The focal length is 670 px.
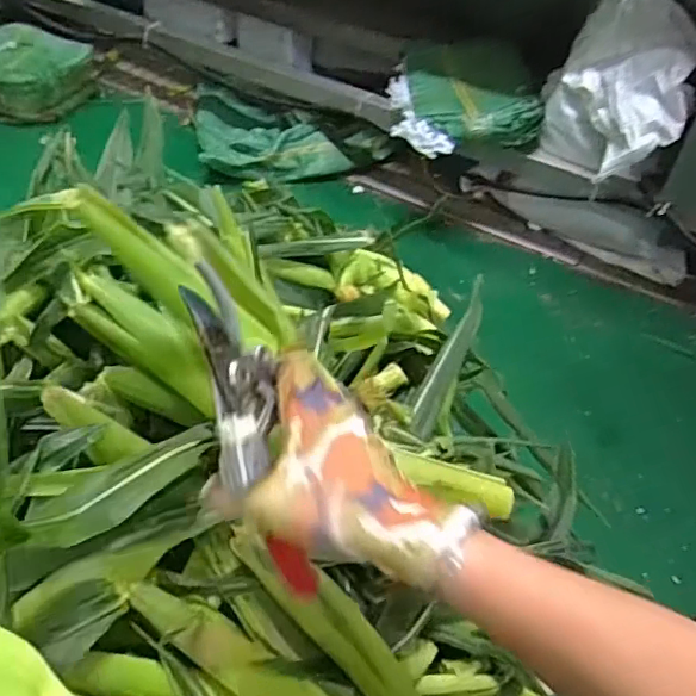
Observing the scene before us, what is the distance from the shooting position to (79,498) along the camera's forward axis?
42.6 cm

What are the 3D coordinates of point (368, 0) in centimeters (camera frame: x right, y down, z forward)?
(6.2, -103.3, 199.8)

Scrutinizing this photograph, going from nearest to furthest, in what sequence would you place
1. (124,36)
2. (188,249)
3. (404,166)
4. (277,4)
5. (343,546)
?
(343,546) → (188,249) → (404,166) → (124,36) → (277,4)

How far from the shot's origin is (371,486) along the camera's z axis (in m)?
0.355

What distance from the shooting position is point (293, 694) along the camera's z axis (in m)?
0.421

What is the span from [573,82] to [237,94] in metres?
0.930

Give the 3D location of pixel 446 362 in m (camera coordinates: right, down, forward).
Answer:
(0.087, 0.013, 0.596)

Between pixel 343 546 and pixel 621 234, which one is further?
pixel 621 234

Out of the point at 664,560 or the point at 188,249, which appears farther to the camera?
the point at 664,560

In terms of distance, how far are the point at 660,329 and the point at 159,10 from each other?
177.4 centimetres

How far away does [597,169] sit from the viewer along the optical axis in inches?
50.71

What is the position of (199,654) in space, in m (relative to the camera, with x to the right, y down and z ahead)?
(-0.095, 0.195, 0.426)

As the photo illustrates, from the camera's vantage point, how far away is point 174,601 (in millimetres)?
443

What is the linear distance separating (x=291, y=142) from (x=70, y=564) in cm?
137.5

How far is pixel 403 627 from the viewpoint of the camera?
500 millimetres

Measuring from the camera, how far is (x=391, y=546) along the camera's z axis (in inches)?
13.55

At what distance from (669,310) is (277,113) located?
107.5 centimetres

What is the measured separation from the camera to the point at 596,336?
1427 mm

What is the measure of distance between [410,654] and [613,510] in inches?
28.34

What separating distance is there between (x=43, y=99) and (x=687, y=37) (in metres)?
1.440

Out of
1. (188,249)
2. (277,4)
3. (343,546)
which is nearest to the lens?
(343,546)

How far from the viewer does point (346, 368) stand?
659 millimetres

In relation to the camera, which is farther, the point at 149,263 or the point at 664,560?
the point at 664,560
